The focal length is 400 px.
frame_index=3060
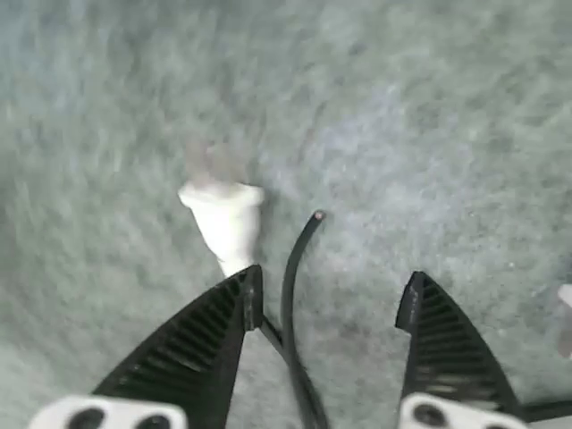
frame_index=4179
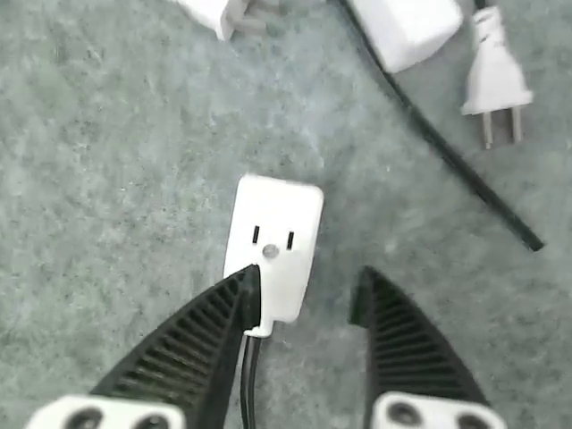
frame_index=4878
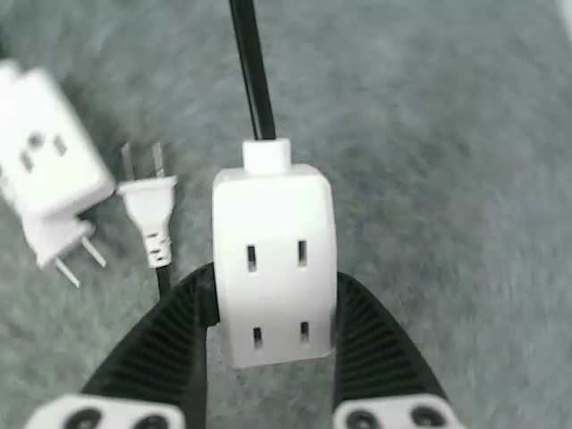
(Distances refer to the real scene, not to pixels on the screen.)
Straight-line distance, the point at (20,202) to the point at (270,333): 0.115 meters.
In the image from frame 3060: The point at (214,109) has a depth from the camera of 0.121 meters.
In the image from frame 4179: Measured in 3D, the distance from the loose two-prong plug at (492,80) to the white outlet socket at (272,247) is 0.107 meters.
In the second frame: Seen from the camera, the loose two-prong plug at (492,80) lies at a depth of 0.158 meters.
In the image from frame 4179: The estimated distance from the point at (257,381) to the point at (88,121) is 0.121 meters.
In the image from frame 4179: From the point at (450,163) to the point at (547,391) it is 0.105 meters.
